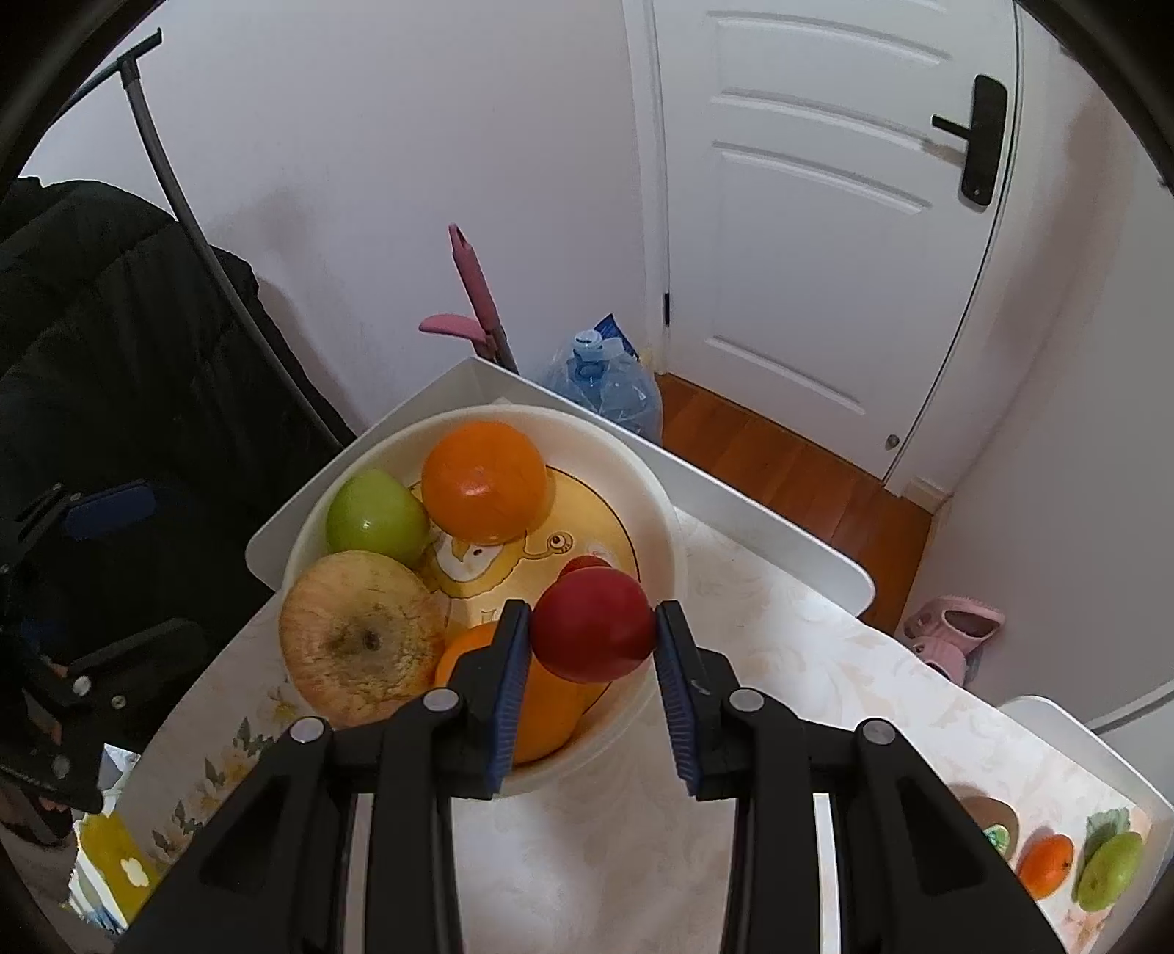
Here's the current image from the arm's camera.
**If the green fruit at column 376, row 514 were turned to face the red fruit at column 593, row 627, would it be facing to the left or right in the photo?**
right

**Pulling the green fruit at column 376, row 514 toward the side edge of the photo it's closest to: right or left?**
left

**If the gripper traveled in a straight line from the camera to each object, which trip would be longer, the red fruit at column 593, row 627 or the green fruit at column 376, row 514?**
the green fruit

**A gripper starting at the camera moves straight at a fixed speed. Which of the green fruit at column 376, row 514 or the red fruit at column 593, row 627 takes more time to reach?**
the green fruit

